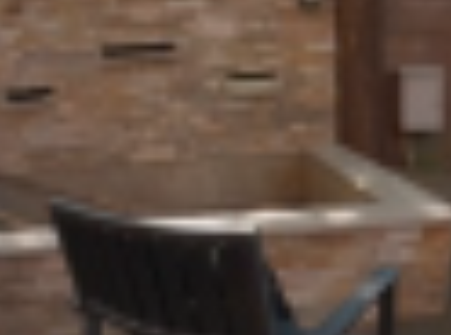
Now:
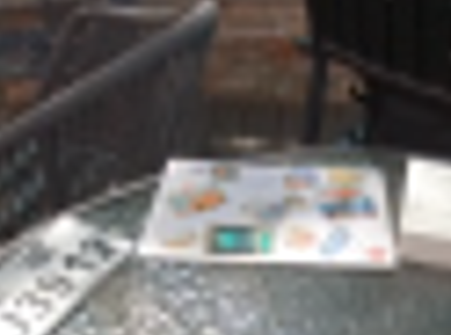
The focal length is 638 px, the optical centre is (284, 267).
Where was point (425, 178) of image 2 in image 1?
out of view
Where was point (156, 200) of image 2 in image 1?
out of view
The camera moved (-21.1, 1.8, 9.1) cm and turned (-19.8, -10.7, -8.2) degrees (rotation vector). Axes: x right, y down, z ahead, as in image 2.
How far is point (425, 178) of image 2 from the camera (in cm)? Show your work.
Match in image 1: out of view, so can't triangulate
Depth by eye ≈ 56.2 cm
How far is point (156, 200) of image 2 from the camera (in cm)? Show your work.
Match in image 1: out of view, so can't triangulate
Depth by eye ≈ 57.6 cm
